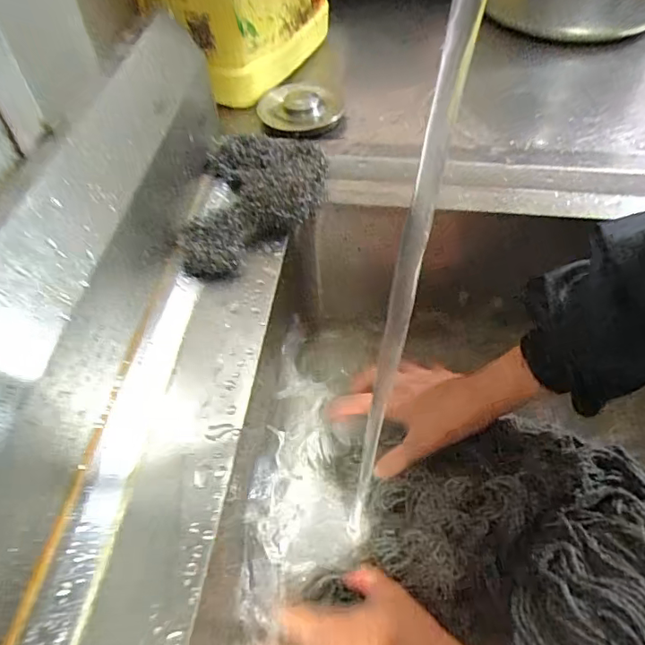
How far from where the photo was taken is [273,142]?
44.2 cm

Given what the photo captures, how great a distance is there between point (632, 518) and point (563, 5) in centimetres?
49.1

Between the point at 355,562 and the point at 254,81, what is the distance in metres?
0.447

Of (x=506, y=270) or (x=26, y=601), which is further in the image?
(x=506, y=270)

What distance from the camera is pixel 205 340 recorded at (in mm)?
353

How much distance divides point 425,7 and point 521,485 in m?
0.608

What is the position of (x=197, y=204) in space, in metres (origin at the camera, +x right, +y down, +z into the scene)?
(-0.103, -0.097, 0.425)

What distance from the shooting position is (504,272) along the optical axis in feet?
1.550

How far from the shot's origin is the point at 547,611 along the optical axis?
0.340 metres

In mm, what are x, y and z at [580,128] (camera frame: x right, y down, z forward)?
(233, -176, 469)

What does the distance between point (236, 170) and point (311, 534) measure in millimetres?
323

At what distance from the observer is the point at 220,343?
35.2cm

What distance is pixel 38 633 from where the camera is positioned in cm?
24.2

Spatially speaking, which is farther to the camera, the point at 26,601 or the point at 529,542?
the point at 529,542

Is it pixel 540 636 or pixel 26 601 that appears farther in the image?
pixel 540 636

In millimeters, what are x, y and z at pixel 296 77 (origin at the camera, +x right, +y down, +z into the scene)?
(-26, -253, 535)

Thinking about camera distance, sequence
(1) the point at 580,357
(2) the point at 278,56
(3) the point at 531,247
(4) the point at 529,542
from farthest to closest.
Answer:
(2) the point at 278,56, (3) the point at 531,247, (4) the point at 529,542, (1) the point at 580,357

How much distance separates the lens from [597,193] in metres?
0.420

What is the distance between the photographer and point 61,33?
0.462 metres

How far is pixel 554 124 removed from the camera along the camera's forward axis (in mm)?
475

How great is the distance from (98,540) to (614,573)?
320mm

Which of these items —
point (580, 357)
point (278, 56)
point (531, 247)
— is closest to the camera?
point (580, 357)
